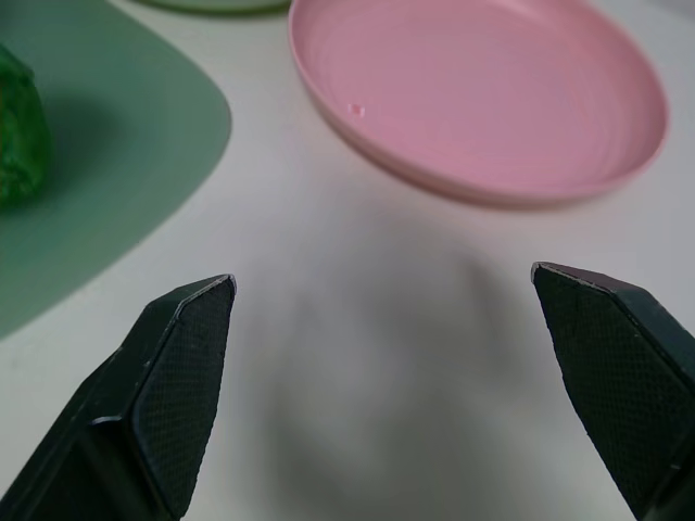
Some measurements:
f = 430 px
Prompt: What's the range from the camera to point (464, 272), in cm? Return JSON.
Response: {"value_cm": 17.2}

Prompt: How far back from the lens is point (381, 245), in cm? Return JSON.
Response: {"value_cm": 17.6}

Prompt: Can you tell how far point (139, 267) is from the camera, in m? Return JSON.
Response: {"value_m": 0.153}

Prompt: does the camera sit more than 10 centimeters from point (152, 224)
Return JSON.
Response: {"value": true}

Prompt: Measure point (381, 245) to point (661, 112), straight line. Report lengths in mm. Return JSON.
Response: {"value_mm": 175}

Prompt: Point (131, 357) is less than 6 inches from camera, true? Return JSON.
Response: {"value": true}

